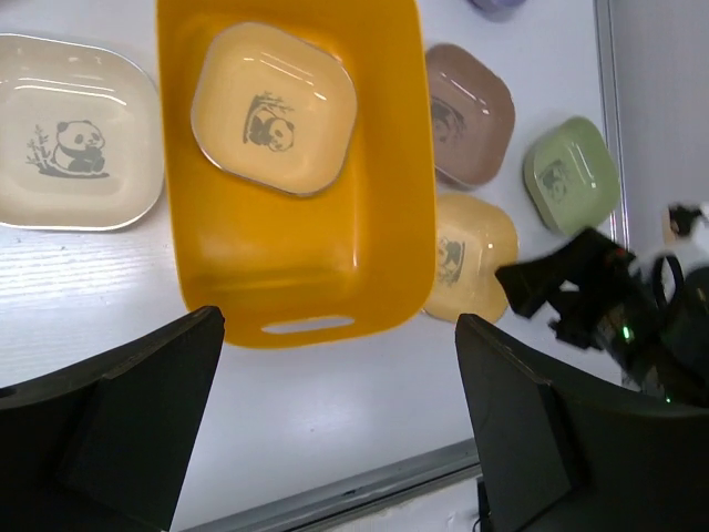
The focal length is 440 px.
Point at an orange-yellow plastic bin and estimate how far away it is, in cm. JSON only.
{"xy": [277, 257], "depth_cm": 42.7}
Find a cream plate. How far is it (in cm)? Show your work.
Location: (80, 110)
Opposite edges: (81, 45), (81, 229)
Apparent span = 229 − 45 = 184 px
True span ≈ 14.5 cm
Distance = focal length × true span / apparent span = 440 × 14.5 / 184 = 34.7 cm
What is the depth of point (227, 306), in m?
0.40
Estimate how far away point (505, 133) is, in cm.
52.4
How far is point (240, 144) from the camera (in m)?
0.41
